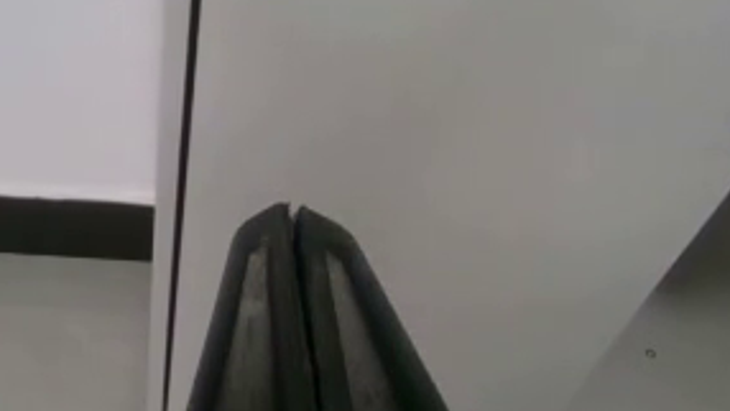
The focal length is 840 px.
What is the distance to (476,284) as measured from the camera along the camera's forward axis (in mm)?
409

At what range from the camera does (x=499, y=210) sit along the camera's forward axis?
37.5 centimetres

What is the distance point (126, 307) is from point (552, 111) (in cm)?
45.3

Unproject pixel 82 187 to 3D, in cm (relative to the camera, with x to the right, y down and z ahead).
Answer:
(-23.4, -1.6, 66.2)

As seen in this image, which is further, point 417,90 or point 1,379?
point 1,379

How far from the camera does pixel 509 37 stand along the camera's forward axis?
1.026 feet

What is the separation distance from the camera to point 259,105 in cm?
31.5

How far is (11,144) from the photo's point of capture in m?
0.625

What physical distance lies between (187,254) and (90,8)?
277mm

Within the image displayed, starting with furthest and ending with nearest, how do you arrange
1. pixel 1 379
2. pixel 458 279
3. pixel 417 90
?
pixel 1 379 → pixel 458 279 → pixel 417 90

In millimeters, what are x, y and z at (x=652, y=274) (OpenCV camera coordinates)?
(133, 34, 419)

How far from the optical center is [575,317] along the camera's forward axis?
0.437 m

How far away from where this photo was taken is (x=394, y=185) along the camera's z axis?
355mm

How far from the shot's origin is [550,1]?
1.003 ft

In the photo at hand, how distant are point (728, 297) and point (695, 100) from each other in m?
0.353

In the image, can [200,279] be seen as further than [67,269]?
No

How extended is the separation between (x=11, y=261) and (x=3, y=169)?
87 millimetres

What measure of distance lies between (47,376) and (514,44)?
18.59 inches

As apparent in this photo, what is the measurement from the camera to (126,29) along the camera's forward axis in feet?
1.892

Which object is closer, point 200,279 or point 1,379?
point 200,279

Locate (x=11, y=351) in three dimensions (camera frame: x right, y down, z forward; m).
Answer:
(-0.285, 0.117, 0.627)

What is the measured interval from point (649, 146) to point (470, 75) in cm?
8.8

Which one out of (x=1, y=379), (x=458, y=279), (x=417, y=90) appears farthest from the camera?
(x=1, y=379)
